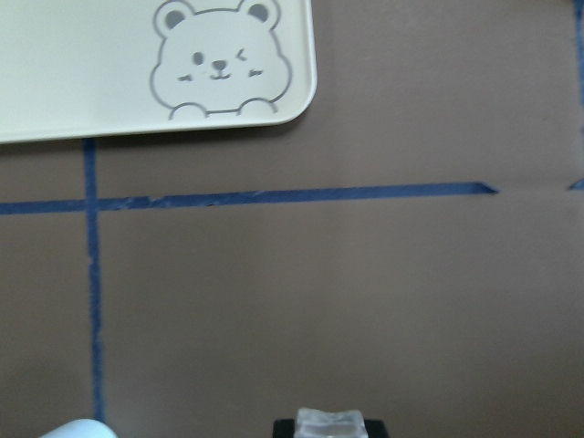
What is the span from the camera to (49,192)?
1.127 feet

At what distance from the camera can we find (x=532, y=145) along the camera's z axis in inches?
12.98

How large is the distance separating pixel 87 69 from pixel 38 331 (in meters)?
0.216

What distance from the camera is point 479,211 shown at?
33.0cm

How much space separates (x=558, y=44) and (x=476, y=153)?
0.109 m

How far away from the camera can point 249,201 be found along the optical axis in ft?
1.106

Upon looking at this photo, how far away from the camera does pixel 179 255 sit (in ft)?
1.109

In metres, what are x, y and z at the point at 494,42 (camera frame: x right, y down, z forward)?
(0.159, -0.139, 0.333)

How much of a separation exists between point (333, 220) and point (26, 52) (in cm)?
28.7

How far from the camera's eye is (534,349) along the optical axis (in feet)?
1.067

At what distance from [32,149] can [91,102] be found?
63 mm

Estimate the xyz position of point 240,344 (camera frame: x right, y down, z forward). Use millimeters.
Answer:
(-42, 100, 334)

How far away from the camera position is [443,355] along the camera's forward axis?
1.076ft

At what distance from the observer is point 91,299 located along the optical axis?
1.114 ft

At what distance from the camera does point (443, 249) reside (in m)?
0.330

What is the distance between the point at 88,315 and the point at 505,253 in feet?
1.096

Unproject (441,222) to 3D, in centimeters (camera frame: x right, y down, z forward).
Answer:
(11.6, 0.4, 33.1)

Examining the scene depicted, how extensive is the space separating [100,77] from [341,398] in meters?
0.321
